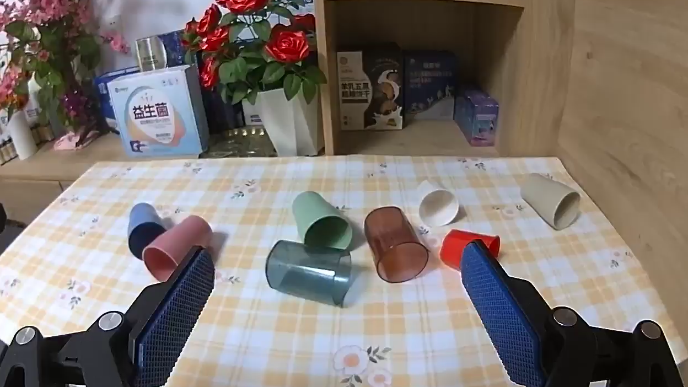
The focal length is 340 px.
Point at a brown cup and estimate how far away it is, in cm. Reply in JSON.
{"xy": [399, 255], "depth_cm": 40.7}
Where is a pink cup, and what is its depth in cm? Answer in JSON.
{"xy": [170, 247], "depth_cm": 40.2}
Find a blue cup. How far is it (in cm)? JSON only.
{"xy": [145, 225], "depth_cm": 46.1}
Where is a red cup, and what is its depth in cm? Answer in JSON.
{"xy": [455, 242], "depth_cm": 41.7}
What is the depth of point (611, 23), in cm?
42.2
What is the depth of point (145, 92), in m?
0.795
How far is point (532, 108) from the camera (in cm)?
65.1
